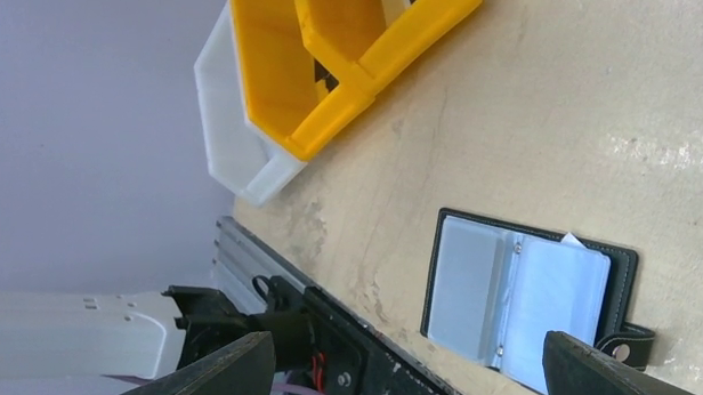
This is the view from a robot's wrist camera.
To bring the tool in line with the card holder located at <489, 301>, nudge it right.
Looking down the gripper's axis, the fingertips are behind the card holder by 13 cm.
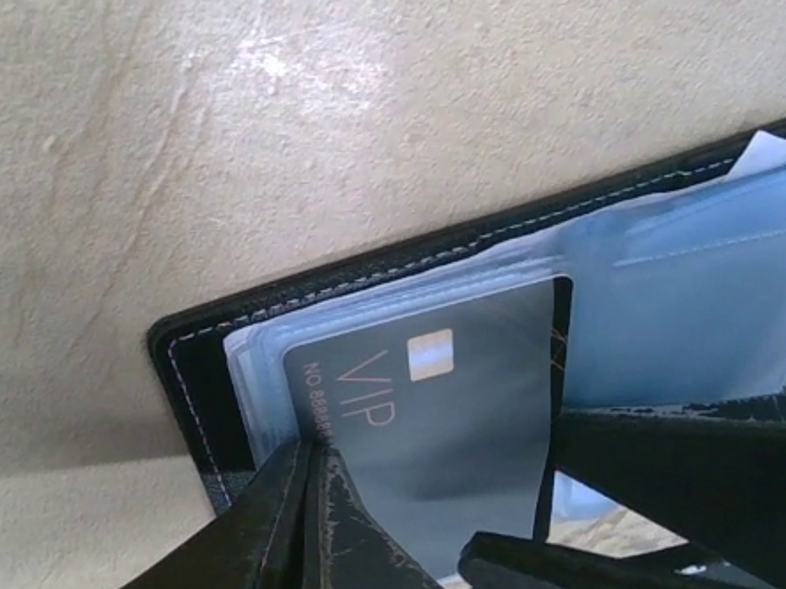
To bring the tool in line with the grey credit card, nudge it right.
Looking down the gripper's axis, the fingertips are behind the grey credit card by 1 cm.
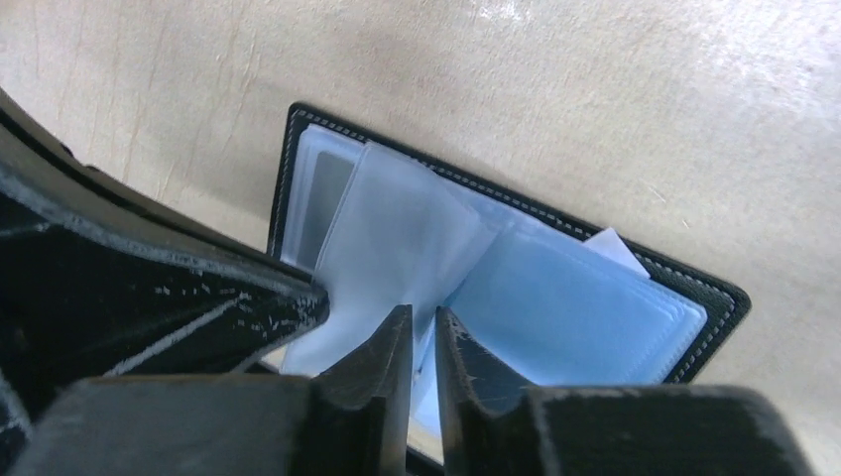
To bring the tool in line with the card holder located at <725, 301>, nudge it right.
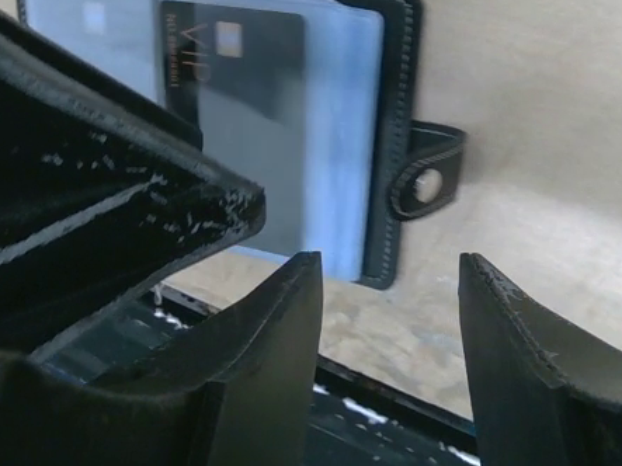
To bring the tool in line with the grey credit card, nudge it left.
